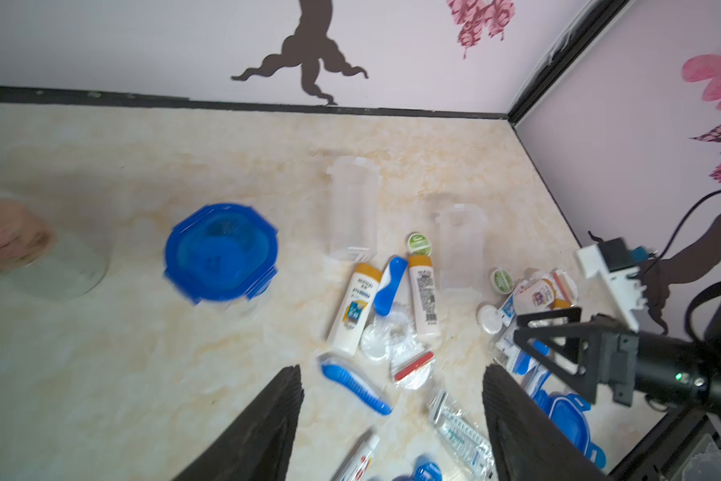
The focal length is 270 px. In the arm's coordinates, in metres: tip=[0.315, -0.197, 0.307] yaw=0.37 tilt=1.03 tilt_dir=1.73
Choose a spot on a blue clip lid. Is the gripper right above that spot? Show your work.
Blue clip lid: at (220, 250)
Going straight down, the gripper lands at: (312, 393)
Error right in the picture ≈ -0.104 m
Error up in the picture ≈ 0.098 m
Picture right, in the arm's axes = (cos(yaw), sin(yaw)) = (cos(0.37), sin(0.37)) = (0.932, 0.362)
Picture up, in the arm's axes = (-sin(yaw), cos(yaw)) = (-0.362, 0.932)
Move = error right * picture right + error up * picture up = -0.104 * (0.932, 0.362) + 0.098 * (-0.362, 0.932) = (-0.132, 0.054) m
Goal = tip + move = (0.315, -0.197) + (-0.132, 0.054) = (0.183, -0.143) m
Distance to move = sqrt((-0.132)^2 + 0.054^2) = 0.143 m
Lined up (within 0.02 m)? 0.143 >= 0.02, so no
